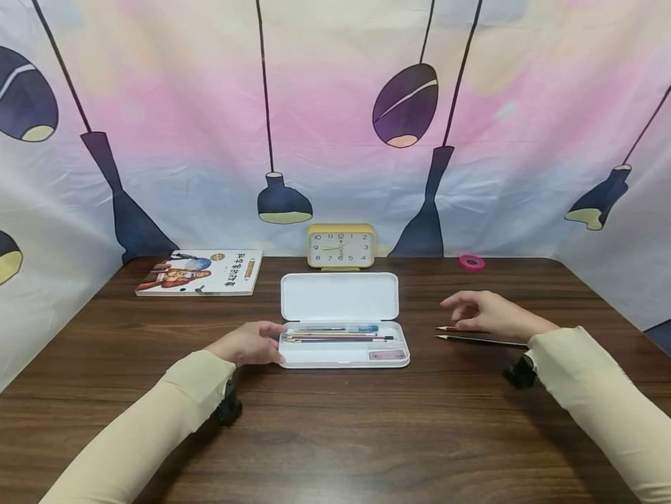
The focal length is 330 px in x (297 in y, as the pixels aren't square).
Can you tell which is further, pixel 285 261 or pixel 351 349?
pixel 285 261

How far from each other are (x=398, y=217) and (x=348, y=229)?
0.344 feet

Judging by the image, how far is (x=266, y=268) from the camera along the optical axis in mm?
743

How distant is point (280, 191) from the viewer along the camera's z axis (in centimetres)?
62.9

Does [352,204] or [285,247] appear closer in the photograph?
[352,204]

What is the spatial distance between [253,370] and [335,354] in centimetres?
12.7

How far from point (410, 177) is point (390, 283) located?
22.0 cm

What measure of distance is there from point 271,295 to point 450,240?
1.337 feet

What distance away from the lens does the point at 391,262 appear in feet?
2.495

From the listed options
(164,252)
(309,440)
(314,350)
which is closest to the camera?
(309,440)

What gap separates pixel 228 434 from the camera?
406 millimetres

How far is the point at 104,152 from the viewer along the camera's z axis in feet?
1.830

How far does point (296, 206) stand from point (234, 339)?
33.6 cm

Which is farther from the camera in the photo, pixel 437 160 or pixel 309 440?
pixel 437 160

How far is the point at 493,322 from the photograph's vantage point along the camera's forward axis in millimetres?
446

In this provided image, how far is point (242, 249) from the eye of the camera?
769 mm

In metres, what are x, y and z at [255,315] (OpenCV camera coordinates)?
(-0.148, 0.131, 0.602)

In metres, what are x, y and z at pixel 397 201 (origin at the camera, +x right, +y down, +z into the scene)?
(0.121, -0.109, 0.653)

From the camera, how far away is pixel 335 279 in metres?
0.573

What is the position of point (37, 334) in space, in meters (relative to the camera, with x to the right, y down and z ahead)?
(-0.474, 0.146, 0.494)

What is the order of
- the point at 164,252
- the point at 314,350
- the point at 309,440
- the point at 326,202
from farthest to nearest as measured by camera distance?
1. the point at 164,252
2. the point at 326,202
3. the point at 314,350
4. the point at 309,440

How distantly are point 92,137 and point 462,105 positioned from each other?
0.616 m

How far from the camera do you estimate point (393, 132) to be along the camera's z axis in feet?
1.787
